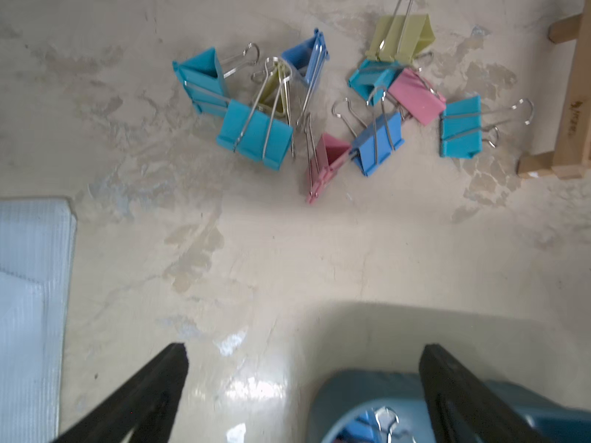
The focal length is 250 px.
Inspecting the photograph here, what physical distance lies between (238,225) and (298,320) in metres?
0.092

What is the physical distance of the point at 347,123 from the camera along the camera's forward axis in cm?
23.0

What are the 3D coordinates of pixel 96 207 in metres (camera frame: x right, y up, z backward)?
(-0.158, 0.011, -0.206)

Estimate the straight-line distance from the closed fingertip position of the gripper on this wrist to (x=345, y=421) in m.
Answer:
0.090

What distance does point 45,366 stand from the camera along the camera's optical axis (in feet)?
0.644

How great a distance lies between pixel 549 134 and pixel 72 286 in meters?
0.469

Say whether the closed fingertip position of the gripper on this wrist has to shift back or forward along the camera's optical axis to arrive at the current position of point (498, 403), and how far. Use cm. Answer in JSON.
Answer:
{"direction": "back", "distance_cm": 3.4}

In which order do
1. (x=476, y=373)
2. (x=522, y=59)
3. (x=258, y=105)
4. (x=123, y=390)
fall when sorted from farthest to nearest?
(x=522, y=59), (x=476, y=373), (x=258, y=105), (x=123, y=390)

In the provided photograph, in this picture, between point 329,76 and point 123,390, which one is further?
point 329,76

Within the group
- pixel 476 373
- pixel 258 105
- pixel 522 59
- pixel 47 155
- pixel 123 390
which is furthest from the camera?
pixel 522 59

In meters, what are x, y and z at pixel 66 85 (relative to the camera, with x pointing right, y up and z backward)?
(-0.186, 0.104, -0.208)

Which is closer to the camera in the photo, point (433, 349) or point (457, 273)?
point (433, 349)

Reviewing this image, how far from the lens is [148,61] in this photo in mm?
215

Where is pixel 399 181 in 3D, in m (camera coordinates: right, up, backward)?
(0.100, 0.036, -0.232)

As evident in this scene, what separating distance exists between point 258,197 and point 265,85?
3.33 inches

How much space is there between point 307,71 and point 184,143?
0.116 m

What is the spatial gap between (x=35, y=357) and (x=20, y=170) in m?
0.134

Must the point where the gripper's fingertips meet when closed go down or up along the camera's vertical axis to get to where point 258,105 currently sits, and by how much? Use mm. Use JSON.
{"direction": "up", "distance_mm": 125}

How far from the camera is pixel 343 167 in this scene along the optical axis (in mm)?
228

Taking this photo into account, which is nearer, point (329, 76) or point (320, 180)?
point (320, 180)

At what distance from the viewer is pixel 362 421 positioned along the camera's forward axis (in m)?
0.195

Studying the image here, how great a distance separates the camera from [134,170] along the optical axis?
0.689ft

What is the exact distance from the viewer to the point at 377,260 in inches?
8.91

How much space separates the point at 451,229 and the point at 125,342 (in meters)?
0.299

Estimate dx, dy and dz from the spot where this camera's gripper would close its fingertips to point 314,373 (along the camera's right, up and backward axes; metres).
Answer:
(0.012, -0.075, -0.120)

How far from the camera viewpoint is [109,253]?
20.5 cm

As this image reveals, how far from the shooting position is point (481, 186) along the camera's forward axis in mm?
241
